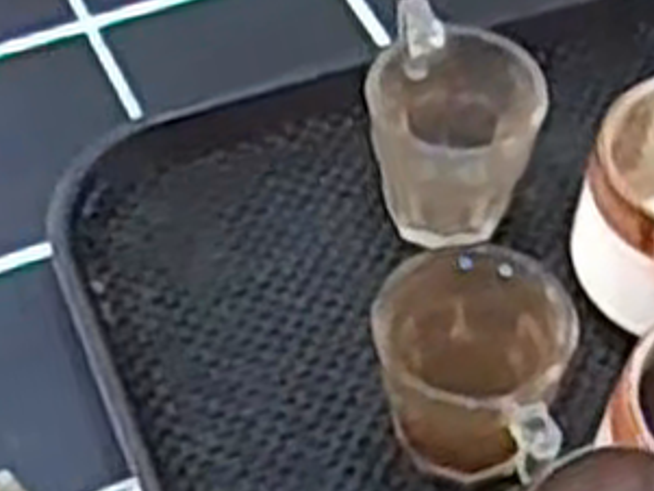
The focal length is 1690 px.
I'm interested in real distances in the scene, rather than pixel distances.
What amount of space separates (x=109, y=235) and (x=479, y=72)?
0.442 feet

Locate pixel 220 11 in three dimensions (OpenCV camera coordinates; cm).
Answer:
(-4.1, -9.0, 65.6)

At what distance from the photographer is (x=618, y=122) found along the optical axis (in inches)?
21.40

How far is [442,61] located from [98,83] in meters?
0.138

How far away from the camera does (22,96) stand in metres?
0.634

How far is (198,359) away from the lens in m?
0.546

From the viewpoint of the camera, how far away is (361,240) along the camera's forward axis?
580mm

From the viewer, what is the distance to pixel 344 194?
0.589 meters

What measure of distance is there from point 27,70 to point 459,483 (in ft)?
0.789

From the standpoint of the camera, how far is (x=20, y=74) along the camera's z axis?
2.100ft

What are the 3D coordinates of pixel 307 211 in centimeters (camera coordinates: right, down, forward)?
(-0.7, -1.2, 58.4)

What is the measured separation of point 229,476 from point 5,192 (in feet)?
0.486

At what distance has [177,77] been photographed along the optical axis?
24.99 inches

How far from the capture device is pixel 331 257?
576 mm

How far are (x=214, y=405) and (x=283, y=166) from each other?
97 mm

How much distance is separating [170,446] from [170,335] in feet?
0.137

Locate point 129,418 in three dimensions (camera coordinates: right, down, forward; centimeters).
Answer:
(-5.9, 5.1, 51.6)

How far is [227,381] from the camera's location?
54.2cm
